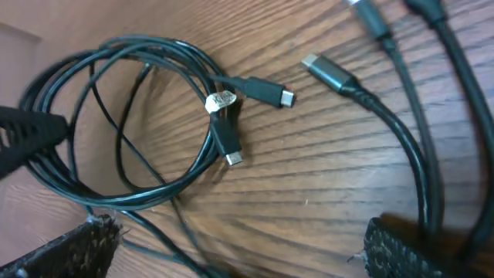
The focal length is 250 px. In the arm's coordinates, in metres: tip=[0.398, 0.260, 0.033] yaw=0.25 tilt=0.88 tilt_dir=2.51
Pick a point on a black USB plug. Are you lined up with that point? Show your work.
Black USB plug: pixel (224, 132)
Going straight down, the gripper lands at: (293, 220)
Error right in the picture ≈ -0.033 m
Error up in the picture ≈ 0.046 m
Picture right, in the arm's axes = (cos(yaw), sin(yaw)) = (cos(0.25), sin(0.25)) = (0.969, 0.247)
Picture up, in the arm's axes = (-sin(yaw), cos(yaw)) = (-0.247, 0.969)
Move = error right * picture right + error up * picture up = -0.033 * (0.969, 0.247) + 0.046 * (-0.247, 0.969) = (-0.043, 0.036) m
Goal = tip + move = (0.398, 0.260) + (-0.043, 0.036) = (0.355, 0.296) m
Length of the move = sqrt((-0.043)^2 + 0.036^2) = 0.056 m
Lined up (within 0.02 m)? 0.056 >= 0.02, so no
